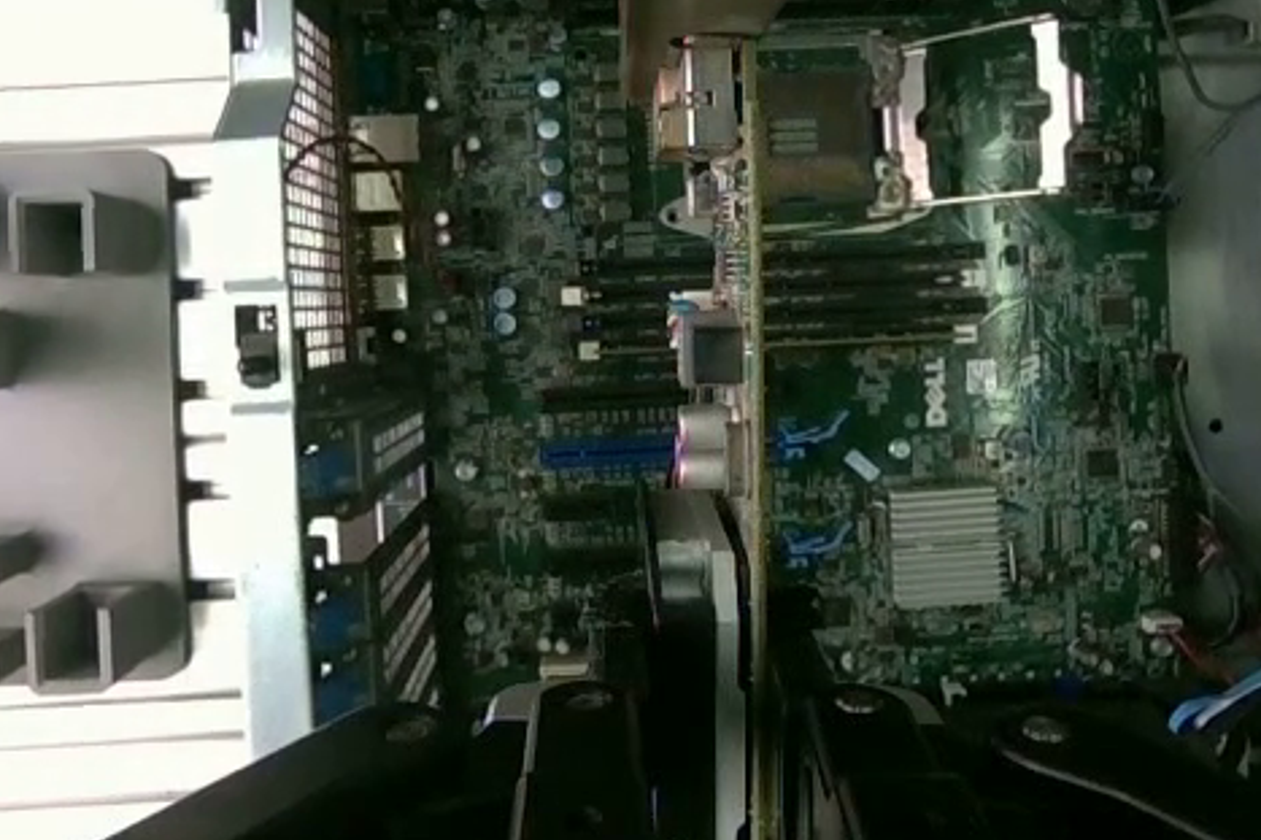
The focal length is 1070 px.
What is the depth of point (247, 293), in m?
0.252
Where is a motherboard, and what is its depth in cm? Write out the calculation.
Pixel: (954, 282)
Edges: (370, 325), (1166, 287)
Size in the image = √((1166 − 370)² + (325 − 287)²) = 797 px
Real size ≈ 30.3 cm
Depth = focal length × real size / size in the image = 1070 × 30.3 / 797 = 40.7 cm
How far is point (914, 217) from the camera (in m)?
0.403
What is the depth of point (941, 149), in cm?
40.3
